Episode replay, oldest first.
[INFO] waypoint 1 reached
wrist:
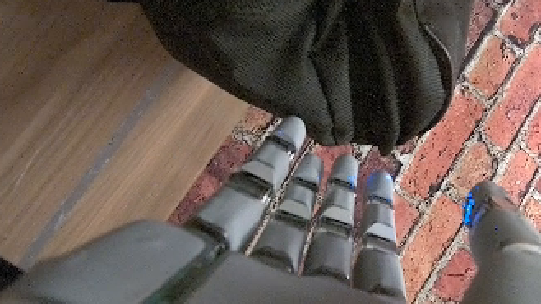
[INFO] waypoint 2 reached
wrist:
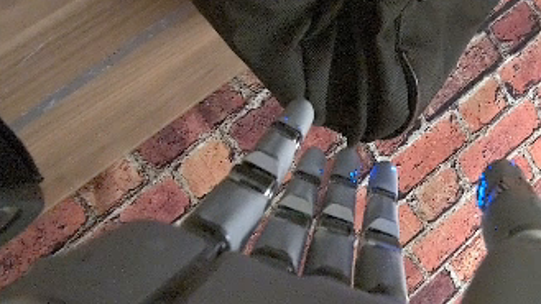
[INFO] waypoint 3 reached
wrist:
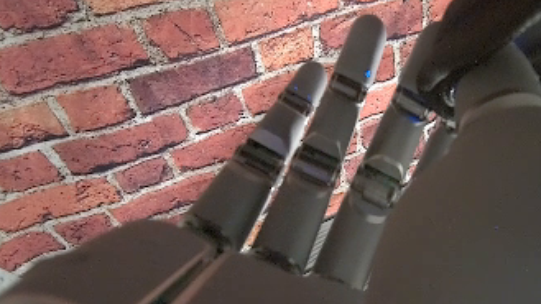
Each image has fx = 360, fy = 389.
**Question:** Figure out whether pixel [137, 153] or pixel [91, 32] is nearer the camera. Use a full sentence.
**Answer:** Comparing how far pixel [91, 32] and pixel [137, 153] are from the camera, the nearer is pixel [91, 32].

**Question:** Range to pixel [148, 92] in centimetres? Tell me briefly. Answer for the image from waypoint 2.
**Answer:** Pixel [148, 92] is at a depth of 49.8 cm.

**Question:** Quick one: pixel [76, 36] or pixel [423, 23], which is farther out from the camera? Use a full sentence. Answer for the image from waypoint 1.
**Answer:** Between pixel [423, 23] and pixel [76, 36], the greater distance from the camera belongs to pixel [76, 36].

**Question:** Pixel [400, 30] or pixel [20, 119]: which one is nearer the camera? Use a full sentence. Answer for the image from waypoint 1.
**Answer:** From the camera's viewpoint, the closer of pixel [400, 30] and pixel [20, 119] is pixel [400, 30].

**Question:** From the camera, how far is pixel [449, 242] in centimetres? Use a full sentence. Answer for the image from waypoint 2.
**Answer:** The distance between the camera and pixel [449, 242] comes out to 60.0 cm.

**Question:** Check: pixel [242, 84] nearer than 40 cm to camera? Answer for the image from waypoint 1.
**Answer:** yes

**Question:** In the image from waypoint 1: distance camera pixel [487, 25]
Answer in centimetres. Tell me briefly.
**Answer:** Pixel [487, 25] lies at roughly 57.0 cm from the camera.

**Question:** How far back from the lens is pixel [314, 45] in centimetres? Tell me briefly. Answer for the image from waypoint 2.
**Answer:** Pixel [314, 45] lies at roughly 22.8 cm from the camera.

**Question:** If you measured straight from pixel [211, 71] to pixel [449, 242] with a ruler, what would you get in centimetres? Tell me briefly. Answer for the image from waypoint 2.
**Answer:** Between pixel [211, 71] and pixel [449, 242], the distance is 47.4 cm.

